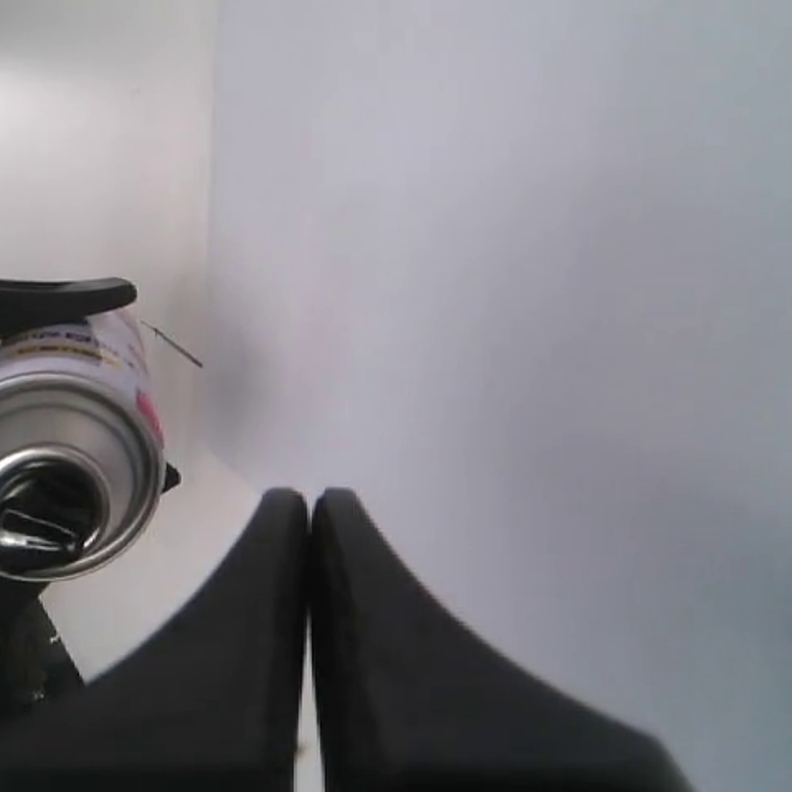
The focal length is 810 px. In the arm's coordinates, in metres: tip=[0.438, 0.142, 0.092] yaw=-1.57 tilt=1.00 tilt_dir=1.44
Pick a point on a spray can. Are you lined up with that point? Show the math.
Spray can: pixel (47, 466)
Going straight down, the gripper lands at: (711, 461)
Error right in the image ≈ -0.101 m
Error up in the image ≈ -0.013 m
Image right, in the arm's axes = (cos(yaw), sin(yaw)) = (cos(-1.57), sin(-1.57)) = (0.001, -1.000)
Image up, in the arm's axes = (-sin(yaw), cos(yaw)) = (1.000, 0.001)
Move = error right × image right + error up × image up = -0.101 × (0.001, -1.000) + (-0.013) × (1.000, 0.001) = (-0.013, 0.101) m
New position = tip + move = (0.438, 0.142) + (-0.013, 0.101) = (0.425, 0.243) m
Distance to move = √((-0.013)² + 0.101²) = 0.102 m
Lined up (within 0.02 m)? 0.102 ≥ 0.02, so no
